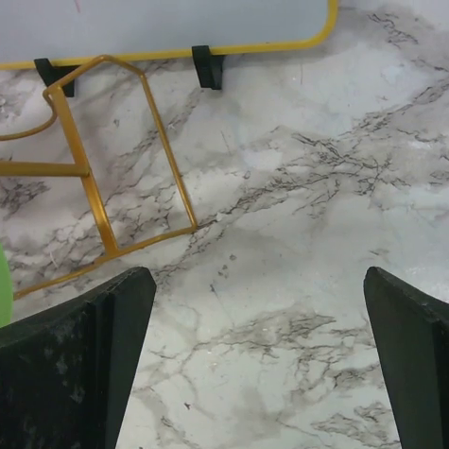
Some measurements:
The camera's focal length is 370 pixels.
How far is the whiteboard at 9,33 from the end of the gripper fingers, in m? A rough figure will do. Roughly 0.32 m.
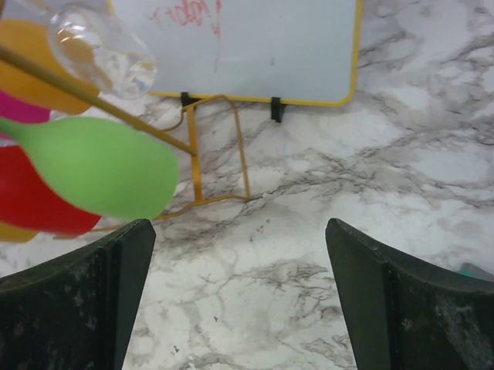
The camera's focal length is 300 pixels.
How far is the rack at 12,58 from the end of the gripper fingers, in m? A rough figure will do. Roughly 0.19 m.
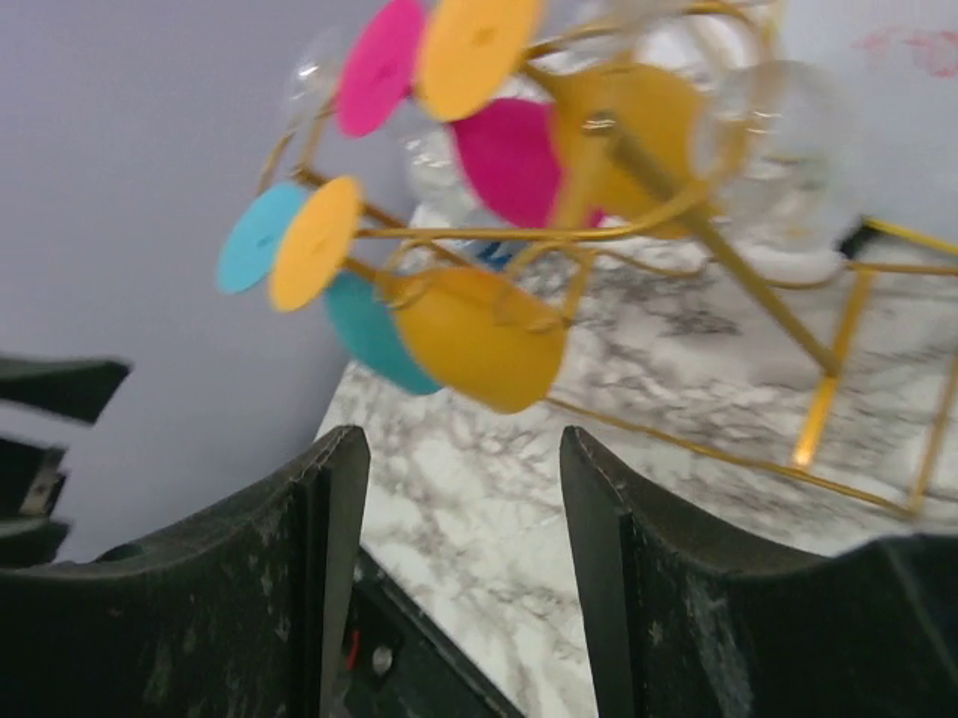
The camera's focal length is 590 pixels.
How far is the whiteboard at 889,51 from the end of the gripper fingers, in m? A rough figure will do. Roughly 0.39 m.
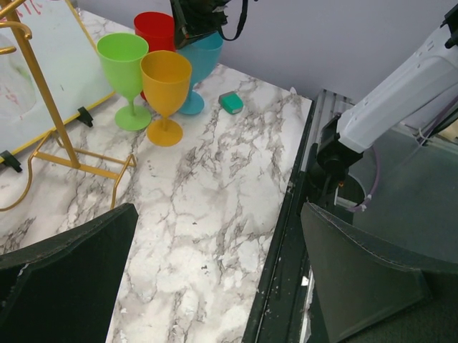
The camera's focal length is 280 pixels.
How far is the curled hook at 13,26 from the end of the gripper fingers, in m? A rough figure will do. Roughly 0.28 m.
